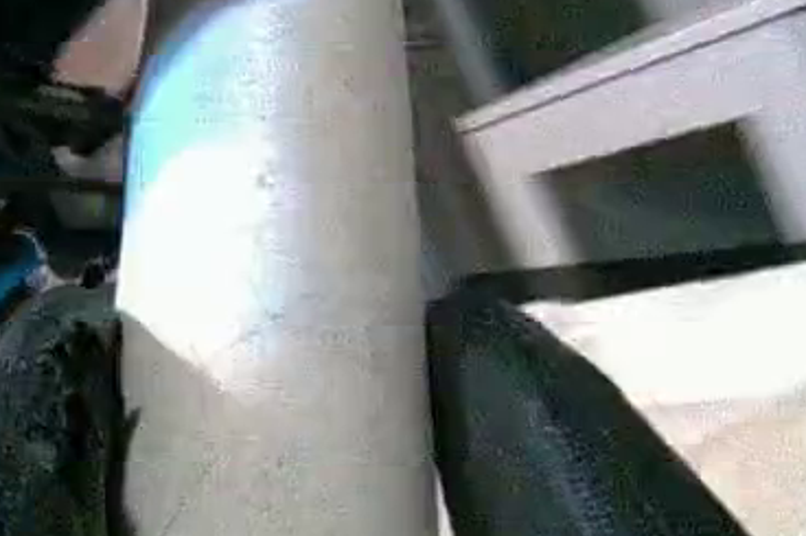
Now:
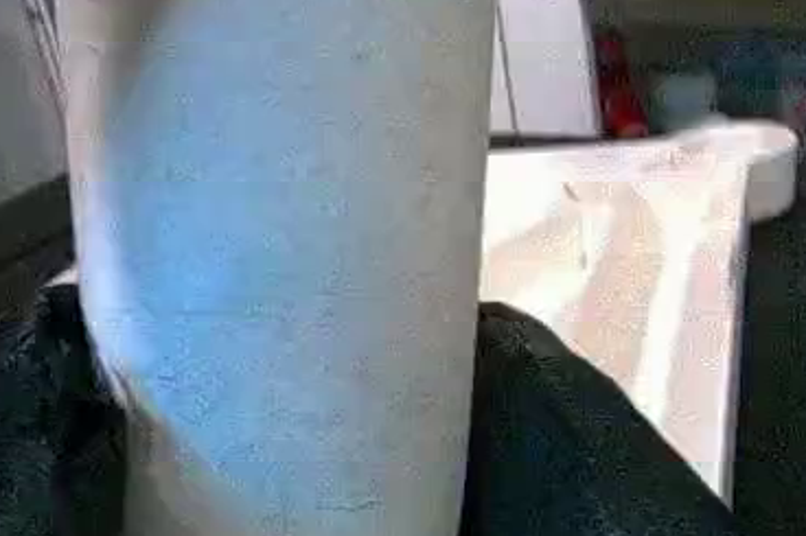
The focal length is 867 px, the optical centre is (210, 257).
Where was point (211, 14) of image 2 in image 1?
[377, 128]
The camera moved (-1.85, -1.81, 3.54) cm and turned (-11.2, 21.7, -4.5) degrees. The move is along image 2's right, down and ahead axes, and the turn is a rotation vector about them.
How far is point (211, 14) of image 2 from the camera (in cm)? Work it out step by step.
In image 1: (377, 128)
Lens distortion: small
Without the rotation = (377, 128) rotated by (11.2, -21.7, 4.5) degrees = (61, -53)
Parallax in x = 61 - 211 = -150 px
Pixels from centre = 61 - 210 = -149 px
Depth = (focal length × move right - pixels from centre × move ahead) / parallax = (867 × (-1.85) - (-149) × 3.54) / (-150) = (-1603.95 - (-527.46)) / (-150) = -1076.49 / (-150) = 7.2 cm
